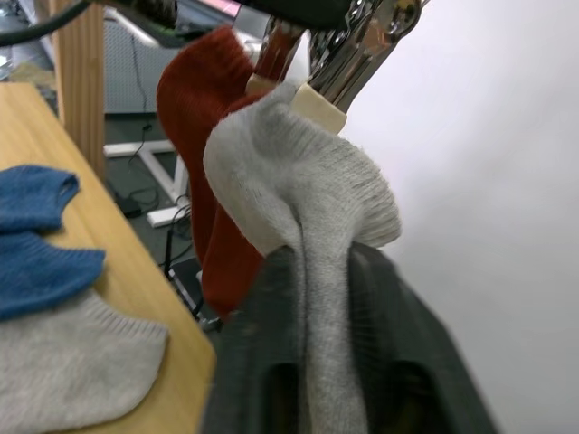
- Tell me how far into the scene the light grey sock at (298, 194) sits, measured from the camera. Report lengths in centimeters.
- Estimated at 10.4cm.
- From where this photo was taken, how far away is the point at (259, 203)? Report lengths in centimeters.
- 10.7cm.
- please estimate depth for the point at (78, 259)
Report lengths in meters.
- Roughly 0.257m from the viewpoint.
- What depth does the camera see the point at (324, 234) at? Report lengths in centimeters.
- About 9.0cm from the camera.
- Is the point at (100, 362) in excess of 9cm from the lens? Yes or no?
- Yes
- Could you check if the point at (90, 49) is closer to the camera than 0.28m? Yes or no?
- No
